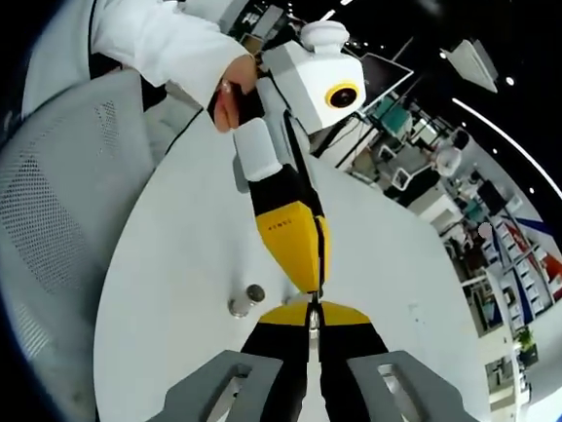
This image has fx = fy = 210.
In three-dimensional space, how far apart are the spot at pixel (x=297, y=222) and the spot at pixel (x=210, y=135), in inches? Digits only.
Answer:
15.7
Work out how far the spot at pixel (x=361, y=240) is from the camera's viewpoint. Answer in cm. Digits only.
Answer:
45.6
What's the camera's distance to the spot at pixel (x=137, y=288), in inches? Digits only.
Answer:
7.1
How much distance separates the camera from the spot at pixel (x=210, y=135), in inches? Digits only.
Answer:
16.6
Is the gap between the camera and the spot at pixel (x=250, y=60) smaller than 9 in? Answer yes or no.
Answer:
yes
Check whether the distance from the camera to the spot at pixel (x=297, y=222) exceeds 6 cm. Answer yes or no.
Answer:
yes
